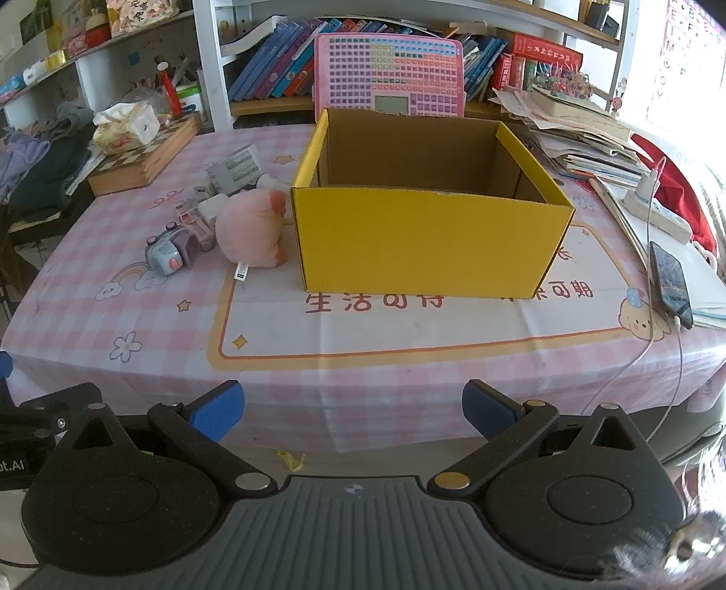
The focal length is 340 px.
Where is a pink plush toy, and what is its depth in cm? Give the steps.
Location: (249, 229)
Edge pixels: (248, 266), (251, 189)
Size in the image = sqrt((251 - 248)^2 + (266 - 189)^2) = 77 px
Physical size: about 7.8 cm
Distance = focal length * physical size / size in the image = 340 * 7.8 / 77 = 34.4 cm
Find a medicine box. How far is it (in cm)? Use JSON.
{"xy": [235, 169], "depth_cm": 41.2}
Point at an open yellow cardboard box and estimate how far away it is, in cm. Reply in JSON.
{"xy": [427, 241], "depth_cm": 27.9}
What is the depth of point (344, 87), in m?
0.603
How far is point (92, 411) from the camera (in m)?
0.069
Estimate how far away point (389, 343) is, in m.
0.298
